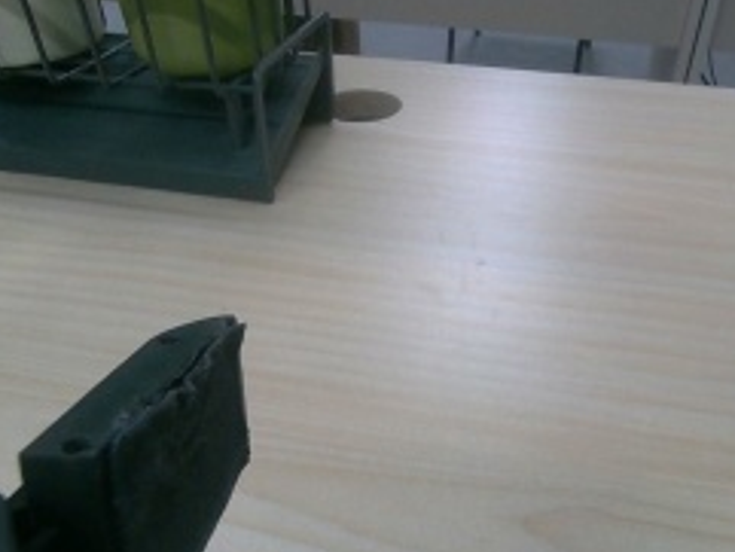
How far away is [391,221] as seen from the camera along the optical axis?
0.30m

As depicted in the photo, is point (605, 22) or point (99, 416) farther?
point (605, 22)

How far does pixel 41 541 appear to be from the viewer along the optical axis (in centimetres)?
6.5

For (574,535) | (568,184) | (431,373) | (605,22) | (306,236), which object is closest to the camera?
(574,535)

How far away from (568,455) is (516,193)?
0.15 metres

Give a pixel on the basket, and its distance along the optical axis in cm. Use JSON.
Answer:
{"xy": [99, 135], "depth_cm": 33.9}

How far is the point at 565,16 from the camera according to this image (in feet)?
4.80

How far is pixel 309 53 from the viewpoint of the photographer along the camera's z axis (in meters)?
0.35

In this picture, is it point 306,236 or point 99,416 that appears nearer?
point 99,416

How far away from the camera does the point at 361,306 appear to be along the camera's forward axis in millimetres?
251

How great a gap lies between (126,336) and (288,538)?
4.14 inches

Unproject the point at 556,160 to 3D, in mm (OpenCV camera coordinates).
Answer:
(99, -61, 341)

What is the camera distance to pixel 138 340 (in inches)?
9.48

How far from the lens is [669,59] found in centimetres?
148.0

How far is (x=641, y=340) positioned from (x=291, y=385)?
124 mm

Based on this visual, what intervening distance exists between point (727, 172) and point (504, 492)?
235 mm

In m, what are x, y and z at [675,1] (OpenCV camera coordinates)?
(0.661, -0.589, 1.377)

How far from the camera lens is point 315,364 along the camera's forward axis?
0.744 feet
